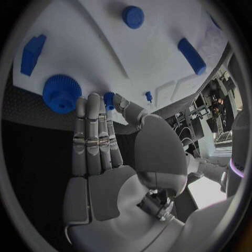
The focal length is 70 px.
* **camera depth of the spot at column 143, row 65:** 3 inches
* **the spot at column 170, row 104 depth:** 11 inches
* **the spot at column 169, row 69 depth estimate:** 4 inches
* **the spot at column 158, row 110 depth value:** 13 inches
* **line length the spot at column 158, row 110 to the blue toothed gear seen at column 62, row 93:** 14 inches
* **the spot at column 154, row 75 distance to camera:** 4 inches
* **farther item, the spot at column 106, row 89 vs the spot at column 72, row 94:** the spot at column 106, row 89
